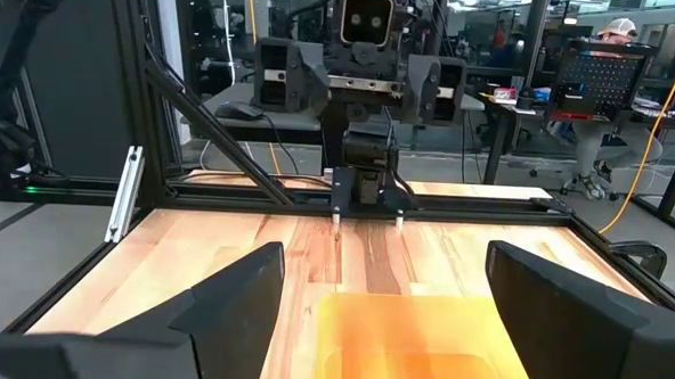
### Determine whether pixel (x=474, y=369) is positioned at a distance of less than 18 centimeters from the camera.
Nope

### How far off is pixel (x=574, y=17) from whoever took this picture? I need it in centimeters.
About 324.8 centimeters

### How far from the camera would you say pixel (x=668, y=109) is? I need it in centimeters.
About 222.9 centimeters

### 80 centimeters — is pixel (x=104, y=224) closer than that to the camera?
Yep

### Tell me the distance between the camera and pixel (x=346, y=83). I need it in centimeters.
About 31.9 centimeters

### quick check: pixel (x=579, y=24) or pixel (x=535, y=277) closer to cam?
Pixel (x=535, y=277)

### what's the real distance pixel (x=579, y=24) to pixel (x=535, y=277)
I need it in centimeters.
About 413.3 centimeters

